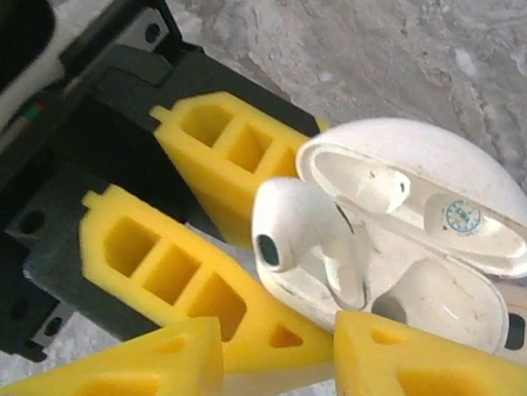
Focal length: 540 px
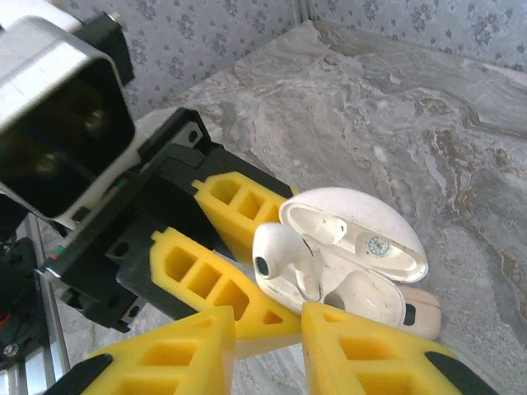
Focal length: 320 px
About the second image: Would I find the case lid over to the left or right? right
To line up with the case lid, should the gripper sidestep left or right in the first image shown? right
